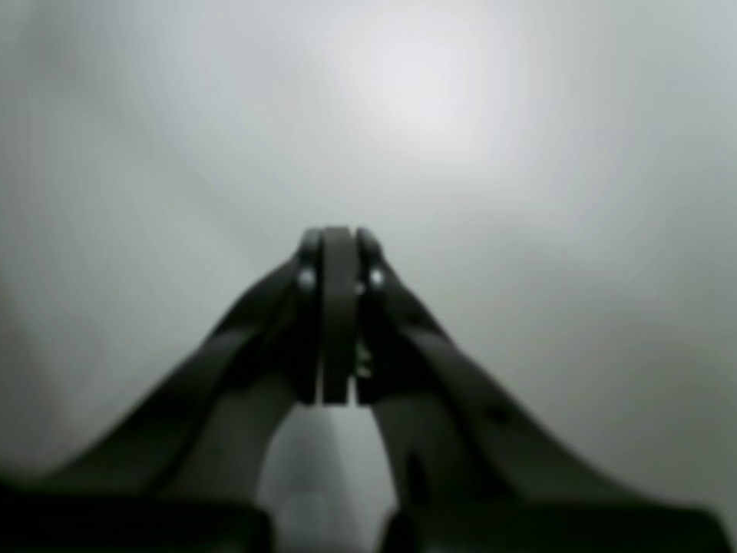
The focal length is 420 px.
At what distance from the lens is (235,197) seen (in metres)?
0.21

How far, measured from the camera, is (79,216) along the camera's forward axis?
0.691ft

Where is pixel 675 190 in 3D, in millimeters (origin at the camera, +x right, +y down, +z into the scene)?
(138, -39, 201)

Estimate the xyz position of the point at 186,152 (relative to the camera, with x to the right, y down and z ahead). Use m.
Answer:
(-0.095, -0.064, 0.209)

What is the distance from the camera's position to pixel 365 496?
0.648 feet

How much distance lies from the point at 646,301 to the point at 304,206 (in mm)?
161

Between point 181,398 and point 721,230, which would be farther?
point 721,230

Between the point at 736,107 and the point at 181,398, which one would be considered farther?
the point at 736,107

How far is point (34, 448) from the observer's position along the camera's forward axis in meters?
0.21

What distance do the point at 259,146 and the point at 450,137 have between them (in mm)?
94

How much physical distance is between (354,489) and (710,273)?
7.38 inches

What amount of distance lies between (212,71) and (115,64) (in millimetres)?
55

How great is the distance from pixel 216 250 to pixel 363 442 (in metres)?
0.12

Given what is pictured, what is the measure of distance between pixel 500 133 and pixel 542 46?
46 millimetres

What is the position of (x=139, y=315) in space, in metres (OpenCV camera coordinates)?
(-0.120, 0.020, 0.207)

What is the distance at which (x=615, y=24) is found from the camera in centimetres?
20.5

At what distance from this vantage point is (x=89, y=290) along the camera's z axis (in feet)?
0.69

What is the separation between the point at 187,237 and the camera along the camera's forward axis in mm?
208

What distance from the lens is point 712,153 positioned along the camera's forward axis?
0.20 m

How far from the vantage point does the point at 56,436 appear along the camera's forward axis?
208mm

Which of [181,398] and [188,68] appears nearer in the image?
[181,398]
